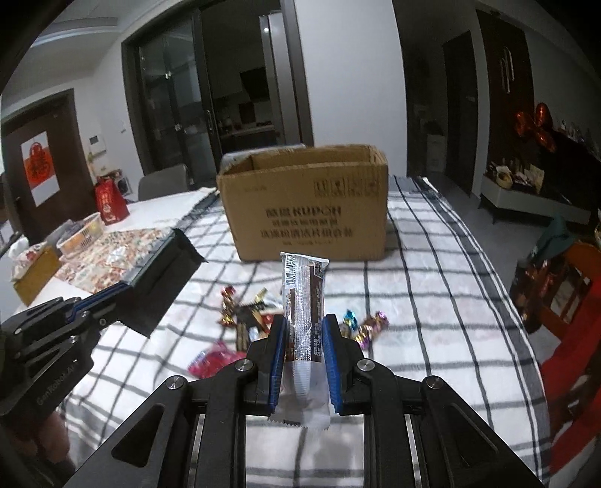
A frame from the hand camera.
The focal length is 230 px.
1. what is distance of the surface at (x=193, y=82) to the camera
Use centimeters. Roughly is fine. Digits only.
123
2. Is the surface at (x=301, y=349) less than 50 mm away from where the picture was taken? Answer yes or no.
no
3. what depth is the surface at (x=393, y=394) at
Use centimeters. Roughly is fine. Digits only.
6
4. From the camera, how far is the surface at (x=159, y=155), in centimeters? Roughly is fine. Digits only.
166
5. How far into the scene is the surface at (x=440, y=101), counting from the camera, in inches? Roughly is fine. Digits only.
93
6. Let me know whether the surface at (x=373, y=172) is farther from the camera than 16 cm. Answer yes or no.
yes
